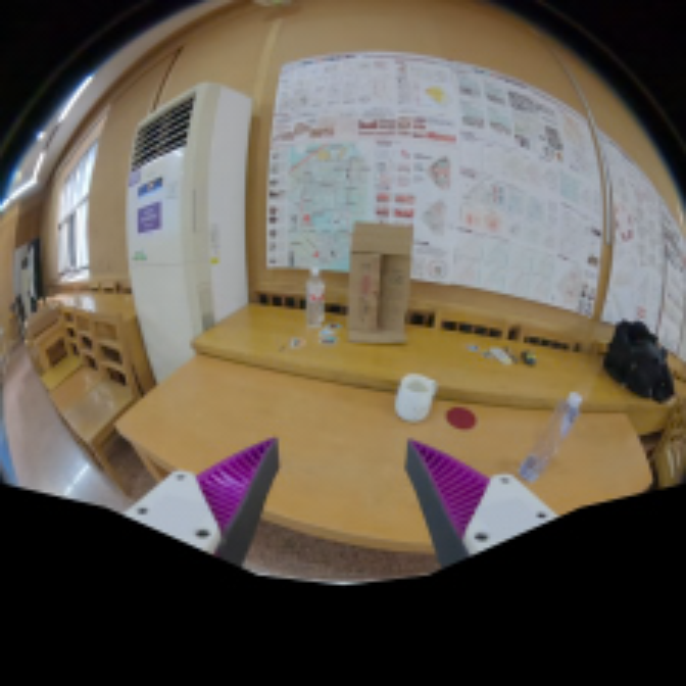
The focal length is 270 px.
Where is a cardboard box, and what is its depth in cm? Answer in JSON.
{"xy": [381, 280], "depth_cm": 97.2}
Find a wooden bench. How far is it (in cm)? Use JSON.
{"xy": [307, 344], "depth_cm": 90.8}
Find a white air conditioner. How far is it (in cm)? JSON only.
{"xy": [176, 215], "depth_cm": 74.4}
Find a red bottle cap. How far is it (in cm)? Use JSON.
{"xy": [463, 418], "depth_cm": 66.1}
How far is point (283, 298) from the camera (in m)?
1.313
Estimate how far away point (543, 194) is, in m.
0.757
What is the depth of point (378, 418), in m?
0.664
